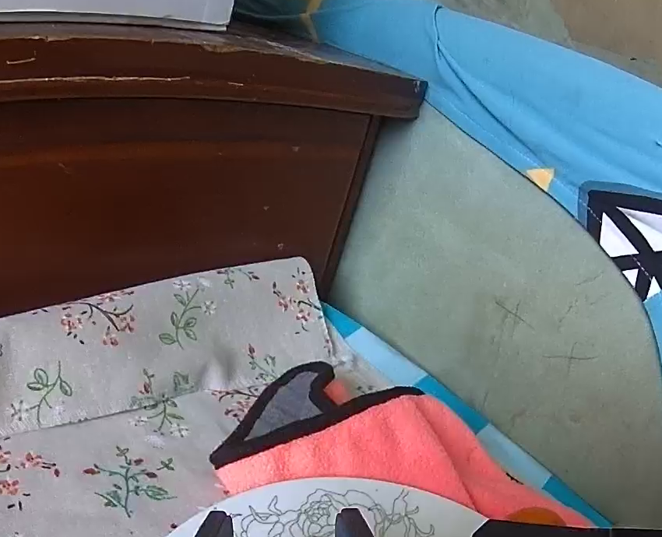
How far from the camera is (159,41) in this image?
0.25 m

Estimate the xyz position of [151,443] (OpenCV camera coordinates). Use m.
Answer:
(-0.086, 0.083, 0.260)

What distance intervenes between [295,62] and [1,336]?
0.689 feet

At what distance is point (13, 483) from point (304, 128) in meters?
0.26

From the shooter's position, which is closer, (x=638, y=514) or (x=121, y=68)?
(x=121, y=68)

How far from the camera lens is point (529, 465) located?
33.6 centimetres

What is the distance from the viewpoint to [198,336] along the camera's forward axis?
1.058ft

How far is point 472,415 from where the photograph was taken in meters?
0.37

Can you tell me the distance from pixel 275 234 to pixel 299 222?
21 mm

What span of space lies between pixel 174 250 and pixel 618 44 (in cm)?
138.2

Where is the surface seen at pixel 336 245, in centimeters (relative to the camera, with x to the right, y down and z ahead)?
(0.5, -1.8, 44.5)

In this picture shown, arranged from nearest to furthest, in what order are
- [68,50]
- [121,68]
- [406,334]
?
1. [68,50]
2. [121,68]
3. [406,334]

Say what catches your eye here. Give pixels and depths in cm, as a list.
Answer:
- plate [404, 508]: 23.2 cm

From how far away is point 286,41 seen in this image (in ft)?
1.29

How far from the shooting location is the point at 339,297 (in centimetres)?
46.8

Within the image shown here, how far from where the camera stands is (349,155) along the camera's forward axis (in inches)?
15.77

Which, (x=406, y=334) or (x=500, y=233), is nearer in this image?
(x=500, y=233)

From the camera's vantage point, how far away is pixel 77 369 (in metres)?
0.26
